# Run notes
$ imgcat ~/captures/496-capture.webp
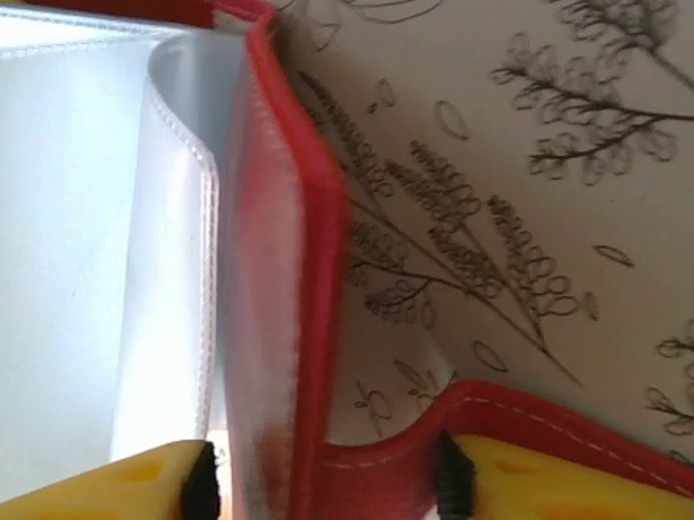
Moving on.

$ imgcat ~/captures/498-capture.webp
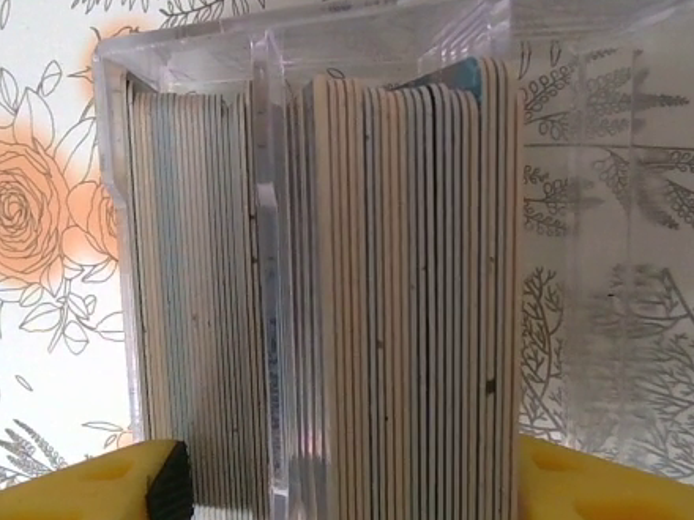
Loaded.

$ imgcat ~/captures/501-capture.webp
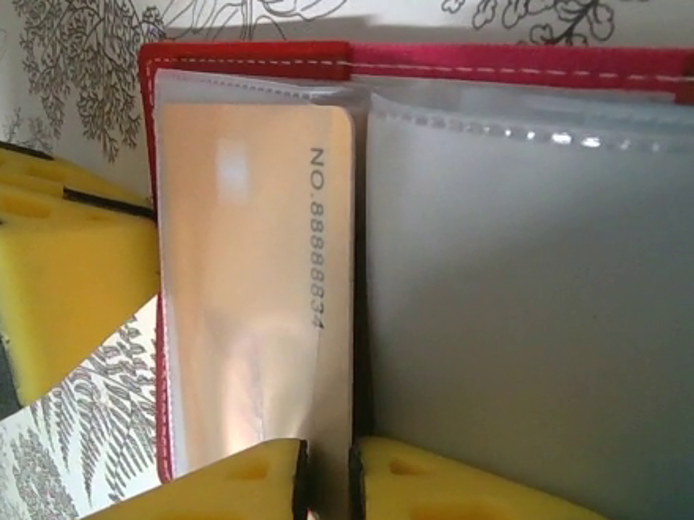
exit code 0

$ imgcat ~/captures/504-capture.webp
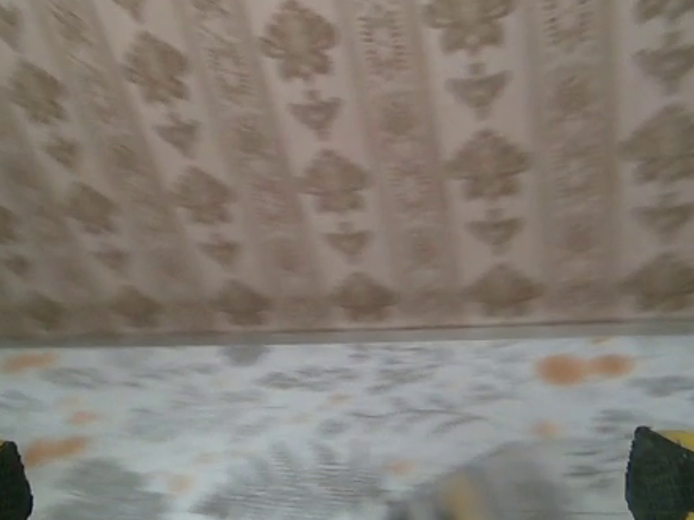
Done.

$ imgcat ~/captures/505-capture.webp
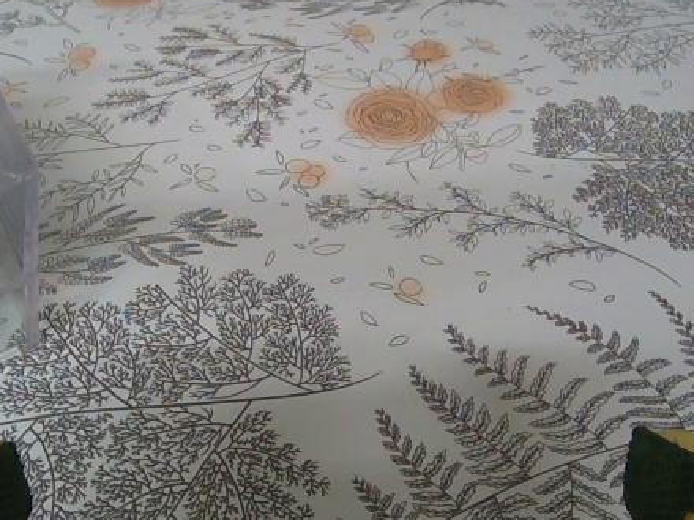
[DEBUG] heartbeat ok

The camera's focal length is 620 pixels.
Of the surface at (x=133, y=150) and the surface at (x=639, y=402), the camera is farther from the surface at (x=133, y=150).
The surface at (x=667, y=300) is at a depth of 211 mm.
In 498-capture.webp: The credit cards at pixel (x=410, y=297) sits 68 mm from the camera.
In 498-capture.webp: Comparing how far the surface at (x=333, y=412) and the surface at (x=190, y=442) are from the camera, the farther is the surface at (x=190, y=442).
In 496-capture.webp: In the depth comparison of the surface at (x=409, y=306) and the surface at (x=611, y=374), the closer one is the surface at (x=611, y=374).
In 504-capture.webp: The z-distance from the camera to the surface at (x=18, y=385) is 691 mm.
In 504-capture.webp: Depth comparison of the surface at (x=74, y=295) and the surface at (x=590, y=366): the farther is the surface at (x=74, y=295).
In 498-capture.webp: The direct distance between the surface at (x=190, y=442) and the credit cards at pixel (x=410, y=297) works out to 43 mm.
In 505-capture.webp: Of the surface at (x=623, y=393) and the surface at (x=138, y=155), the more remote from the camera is the surface at (x=138, y=155).
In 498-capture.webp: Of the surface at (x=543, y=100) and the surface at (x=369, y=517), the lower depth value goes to the surface at (x=369, y=517).
